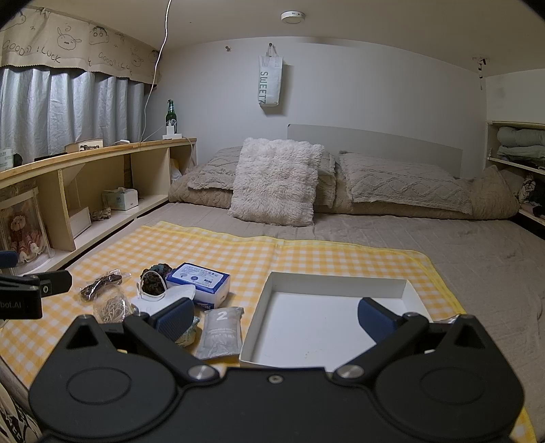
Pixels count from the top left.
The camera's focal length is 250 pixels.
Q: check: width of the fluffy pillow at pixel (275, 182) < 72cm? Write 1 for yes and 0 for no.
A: 1
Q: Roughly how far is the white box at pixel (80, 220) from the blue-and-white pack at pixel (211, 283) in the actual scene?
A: Measured point to point, the white box at pixel (80, 220) and the blue-and-white pack at pixel (211, 283) are 61.1cm apart.
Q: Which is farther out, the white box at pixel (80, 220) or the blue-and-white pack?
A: Depth comparison of the white box at pixel (80, 220) and the blue-and-white pack: the farther is the white box.
